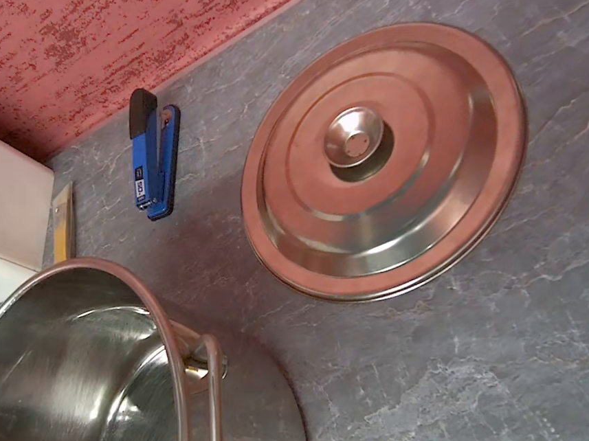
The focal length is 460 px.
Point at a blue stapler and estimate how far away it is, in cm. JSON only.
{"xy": [152, 123], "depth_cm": 57.1}
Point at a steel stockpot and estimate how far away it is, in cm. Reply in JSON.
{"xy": [115, 409], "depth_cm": 48.7}
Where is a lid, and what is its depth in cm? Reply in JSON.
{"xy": [385, 157], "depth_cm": 39.9}
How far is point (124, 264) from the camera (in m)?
0.58
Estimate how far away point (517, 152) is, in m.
0.35
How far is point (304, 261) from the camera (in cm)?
42.5
